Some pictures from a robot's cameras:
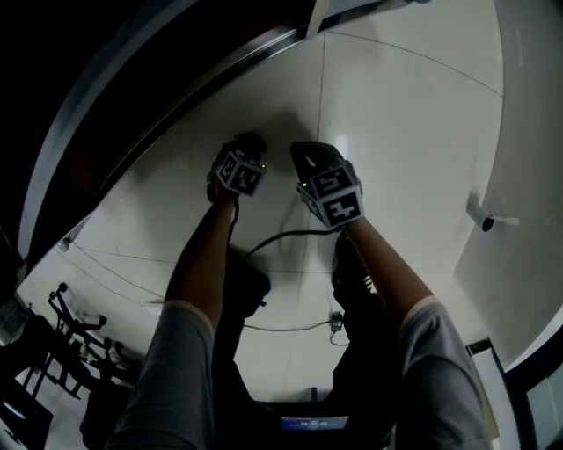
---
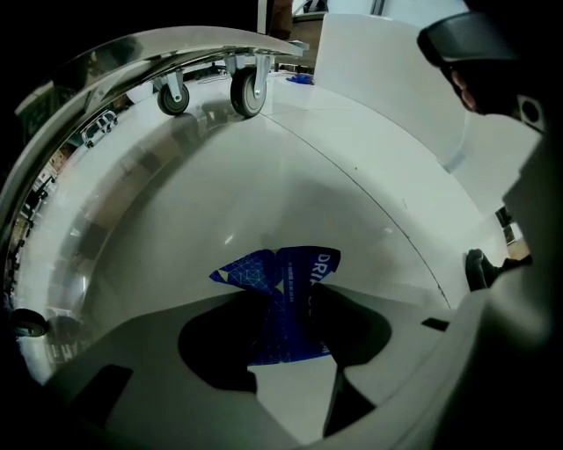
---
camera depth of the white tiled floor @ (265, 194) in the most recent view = 15.9 centimetres
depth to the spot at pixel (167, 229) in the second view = 12.6 centimetres
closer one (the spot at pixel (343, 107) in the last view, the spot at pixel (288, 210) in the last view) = the spot at pixel (288, 210) in the last view
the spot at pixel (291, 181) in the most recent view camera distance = 17.3 centimetres
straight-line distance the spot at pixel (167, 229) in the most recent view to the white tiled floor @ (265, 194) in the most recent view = 12.5 centimetres
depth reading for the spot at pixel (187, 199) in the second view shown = 14.6 centimetres
